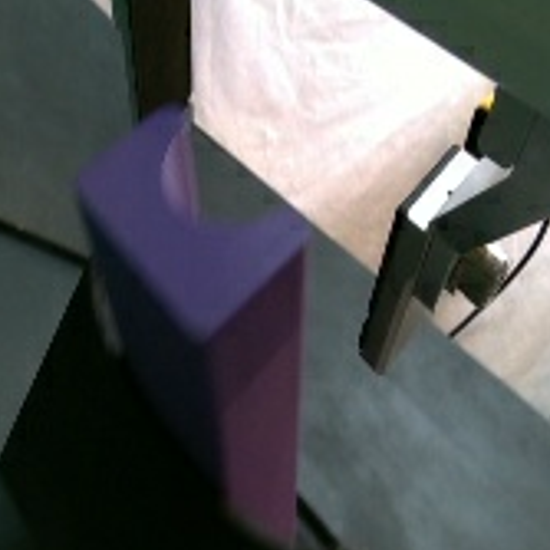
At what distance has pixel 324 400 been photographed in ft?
1.382

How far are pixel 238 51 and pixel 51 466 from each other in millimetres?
625

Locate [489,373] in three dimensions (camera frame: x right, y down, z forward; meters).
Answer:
(0.184, 0.065, 0.460)

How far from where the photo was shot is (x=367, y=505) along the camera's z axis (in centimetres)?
37.2

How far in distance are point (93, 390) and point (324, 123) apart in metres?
0.545

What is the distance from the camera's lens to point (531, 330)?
0.546m

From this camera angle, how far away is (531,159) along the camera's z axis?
0.090 metres

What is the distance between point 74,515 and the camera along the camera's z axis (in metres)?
0.172

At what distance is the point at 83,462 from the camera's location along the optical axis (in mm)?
174

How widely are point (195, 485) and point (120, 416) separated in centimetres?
3.5

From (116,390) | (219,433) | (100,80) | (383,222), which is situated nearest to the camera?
(219,433)

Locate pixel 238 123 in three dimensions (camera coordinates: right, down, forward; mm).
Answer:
(-50, -154, 710)

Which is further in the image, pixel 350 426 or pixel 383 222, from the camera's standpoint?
pixel 383 222

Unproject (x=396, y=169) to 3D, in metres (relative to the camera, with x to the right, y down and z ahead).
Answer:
(0.141, -0.091, 0.622)

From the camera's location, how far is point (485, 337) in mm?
562

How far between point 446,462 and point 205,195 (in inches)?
12.31

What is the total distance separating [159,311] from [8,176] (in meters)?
0.332

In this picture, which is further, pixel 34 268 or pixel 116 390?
pixel 34 268

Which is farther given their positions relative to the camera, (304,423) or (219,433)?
(304,423)

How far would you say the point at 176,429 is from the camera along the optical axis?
0.157m

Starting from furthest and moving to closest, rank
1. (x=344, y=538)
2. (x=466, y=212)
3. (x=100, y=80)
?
(x=100, y=80), (x=344, y=538), (x=466, y=212)

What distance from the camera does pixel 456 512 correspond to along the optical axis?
0.378 meters

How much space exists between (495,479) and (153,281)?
36.0cm
